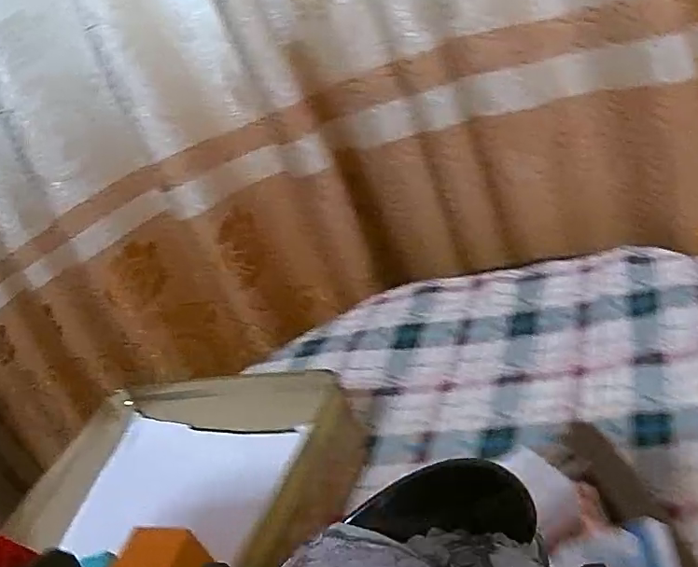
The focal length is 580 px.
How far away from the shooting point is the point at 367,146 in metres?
0.50

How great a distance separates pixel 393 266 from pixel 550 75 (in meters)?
0.24

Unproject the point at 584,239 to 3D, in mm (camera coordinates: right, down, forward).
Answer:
(189, -43, 441)

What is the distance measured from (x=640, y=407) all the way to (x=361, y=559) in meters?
0.22

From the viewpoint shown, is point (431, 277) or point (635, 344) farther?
point (431, 277)

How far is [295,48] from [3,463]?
1.11m

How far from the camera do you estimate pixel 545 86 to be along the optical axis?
1.321 feet

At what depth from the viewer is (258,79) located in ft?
1.59

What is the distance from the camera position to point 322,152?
0.51 meters

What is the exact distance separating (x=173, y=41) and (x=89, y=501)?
17.59 inches

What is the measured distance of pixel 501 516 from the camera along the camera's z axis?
9.8 cm

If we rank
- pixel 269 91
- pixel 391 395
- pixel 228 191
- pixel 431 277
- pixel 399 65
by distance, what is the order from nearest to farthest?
1. pixel 391 395
2. pixel 399 65
3. pixel 269 91
4. pixel 431 277
5. pixel 228 191

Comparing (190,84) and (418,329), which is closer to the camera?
(418,329)

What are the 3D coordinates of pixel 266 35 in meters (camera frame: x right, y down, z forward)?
(-0.073, -0.219, 0.464)

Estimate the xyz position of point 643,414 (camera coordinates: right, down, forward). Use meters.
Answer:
(0.149, 0.061, 0.257)

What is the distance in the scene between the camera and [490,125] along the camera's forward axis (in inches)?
16.89

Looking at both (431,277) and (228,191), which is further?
(228,191)

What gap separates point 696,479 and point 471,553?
178mm

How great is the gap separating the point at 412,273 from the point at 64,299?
500 millimetres

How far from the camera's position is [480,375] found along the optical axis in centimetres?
34.3

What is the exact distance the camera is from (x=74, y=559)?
0.484ft

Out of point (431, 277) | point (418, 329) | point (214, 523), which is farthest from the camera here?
point (431, 277)

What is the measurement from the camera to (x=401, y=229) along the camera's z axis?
0.53 m
